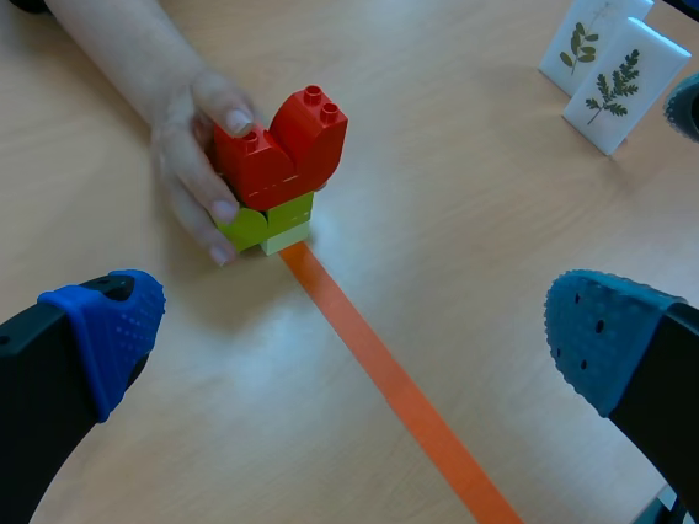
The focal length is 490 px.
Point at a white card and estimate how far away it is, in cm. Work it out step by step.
Location: (641, 60)
Endpoints: (596, 63), (650, 106)
Size in pixels = sqrt((650 - 596)**2 + (106 - 63)**2) = 69 px
Real size ~ 5.1 cm
Depth = focal length * real size / size in pixels = 490 * 5.1 / 69 = 36.2 cm
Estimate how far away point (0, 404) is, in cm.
6.8
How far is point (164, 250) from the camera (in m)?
0.298
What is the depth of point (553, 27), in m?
0.468
